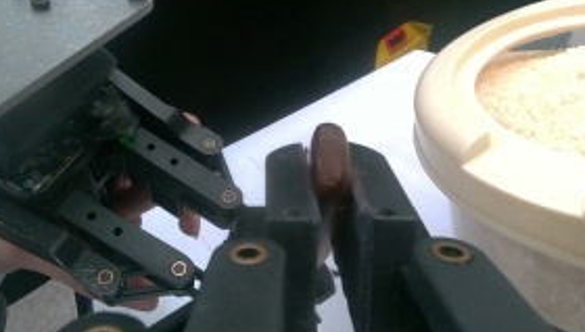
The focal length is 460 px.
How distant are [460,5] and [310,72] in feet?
1.63

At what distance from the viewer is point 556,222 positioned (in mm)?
130

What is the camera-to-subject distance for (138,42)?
108.4cm

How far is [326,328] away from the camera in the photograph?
295 mm

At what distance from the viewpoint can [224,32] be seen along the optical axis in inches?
46.80

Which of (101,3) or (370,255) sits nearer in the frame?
(370,255)

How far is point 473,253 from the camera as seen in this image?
0.07 metres

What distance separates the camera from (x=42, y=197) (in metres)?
0.15

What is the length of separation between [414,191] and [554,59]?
0.18 metres

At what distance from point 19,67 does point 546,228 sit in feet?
0.50

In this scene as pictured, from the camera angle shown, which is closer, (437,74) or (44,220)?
(44,220)

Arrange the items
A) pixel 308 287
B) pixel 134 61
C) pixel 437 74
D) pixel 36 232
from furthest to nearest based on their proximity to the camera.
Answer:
pixel 134 61, pixel 437 74, pixel 36 232, pixel 308 287

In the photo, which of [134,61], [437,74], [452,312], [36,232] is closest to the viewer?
[452,312]

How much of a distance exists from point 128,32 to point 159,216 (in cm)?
76.1

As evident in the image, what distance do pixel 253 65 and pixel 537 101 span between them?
1122 millimetres

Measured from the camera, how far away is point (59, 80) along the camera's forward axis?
156 mm

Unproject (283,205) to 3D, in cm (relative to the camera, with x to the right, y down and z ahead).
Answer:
(-0.2, 0.7, 8.3)

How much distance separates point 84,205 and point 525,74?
8.03 inches

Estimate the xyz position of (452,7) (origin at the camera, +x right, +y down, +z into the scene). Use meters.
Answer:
(0.490, -0.488, 1.391)

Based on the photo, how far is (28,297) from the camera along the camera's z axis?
1.51 metres

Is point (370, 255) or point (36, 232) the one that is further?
point (36, 232)

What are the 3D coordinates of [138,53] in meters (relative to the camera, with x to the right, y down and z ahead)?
(-0.375, -0.276, 1.093)

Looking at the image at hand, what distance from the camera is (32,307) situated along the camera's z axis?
1.46m
